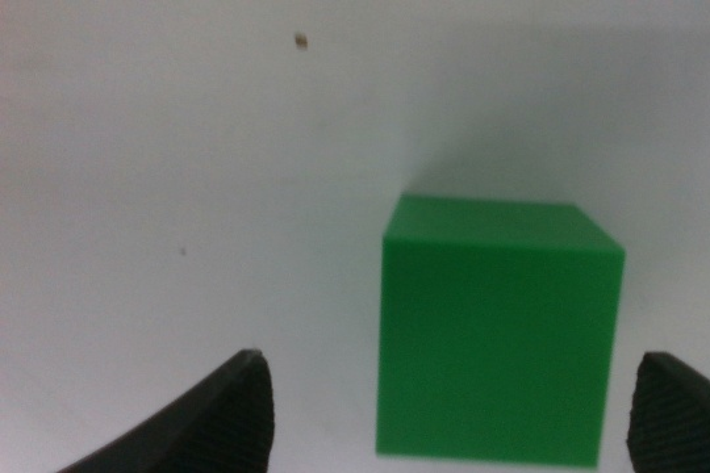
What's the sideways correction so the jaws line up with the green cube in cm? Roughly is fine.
1 centimeter right
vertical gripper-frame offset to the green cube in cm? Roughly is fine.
1 centimeter up
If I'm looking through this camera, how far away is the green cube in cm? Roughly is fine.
12 centimeters
